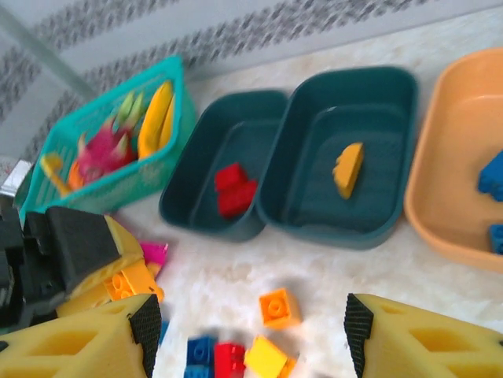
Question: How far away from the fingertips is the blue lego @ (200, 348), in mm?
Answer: It's 313 millimeters.

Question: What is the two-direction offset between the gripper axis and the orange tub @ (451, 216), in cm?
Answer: It's 21.5 centimeters right and 9.4 centimeters down.

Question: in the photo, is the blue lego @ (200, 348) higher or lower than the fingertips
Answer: In the photo, the blue lego @ (200, 348) appears lower than the fingertips.

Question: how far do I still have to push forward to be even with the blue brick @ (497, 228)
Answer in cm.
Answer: Roughly 17.4 centimeters ahead of the tips.

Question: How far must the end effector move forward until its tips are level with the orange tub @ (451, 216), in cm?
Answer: About 21.6 centimeters along the axis.

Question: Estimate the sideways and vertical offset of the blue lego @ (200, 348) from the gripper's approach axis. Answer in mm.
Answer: The gripper should go 61 millimeters left and 250 millimeters down.

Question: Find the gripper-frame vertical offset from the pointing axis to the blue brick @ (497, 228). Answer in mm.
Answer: Move 83 millimeters down.

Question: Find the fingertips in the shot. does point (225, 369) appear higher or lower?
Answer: In the shot, point (225, 369) appears lower than the fingertips.

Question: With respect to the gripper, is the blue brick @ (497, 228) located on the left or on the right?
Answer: Right, no doubt.

